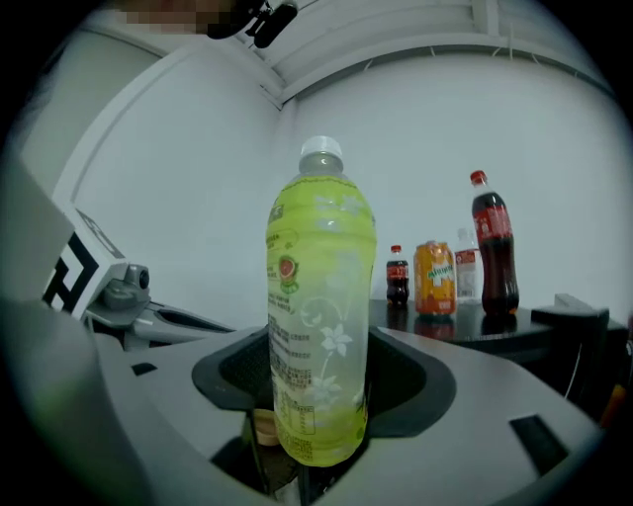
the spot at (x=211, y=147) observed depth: 59.8 centimetres
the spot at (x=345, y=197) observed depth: 7.8 centimetres
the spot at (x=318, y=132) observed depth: 81.6 centimetres
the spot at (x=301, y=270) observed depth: 6.8 centimetres
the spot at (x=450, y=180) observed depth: 42.7 centimetres
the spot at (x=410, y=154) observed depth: 52.2 centimetres
